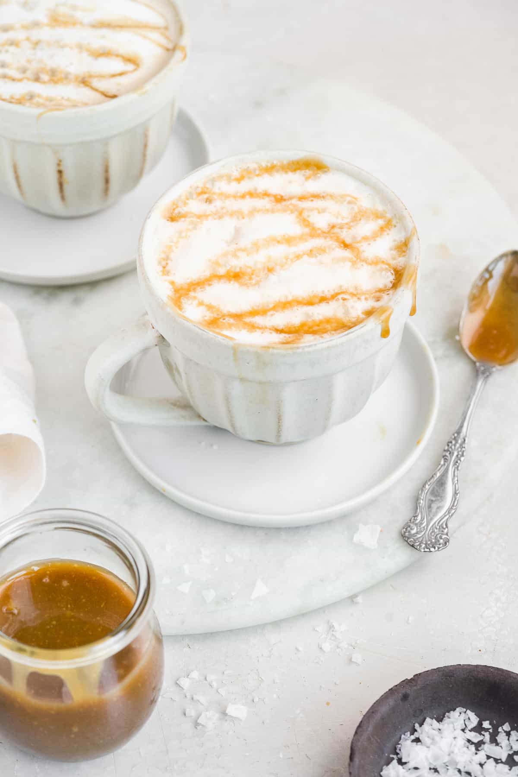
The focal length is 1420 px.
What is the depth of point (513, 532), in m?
0.562
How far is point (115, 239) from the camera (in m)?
0.650
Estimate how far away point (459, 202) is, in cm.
67.9
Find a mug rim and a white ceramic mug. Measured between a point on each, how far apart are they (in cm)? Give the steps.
Mug rim: at (279, 155), depth ≈ 56.7 cm
White ceramic mug: at (246, 367), depth ≈ 50.4 cm
Gap in the image plane ≈ 8.7 cm
Depth gap = 56.7 − 50.4 = 6.3 cm
Distance = √(gap in the image plane² + depth gap²) = √(8.7² + 6.3²) = 10.7 cm
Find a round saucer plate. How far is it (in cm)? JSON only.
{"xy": [286, 469], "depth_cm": 55.8}
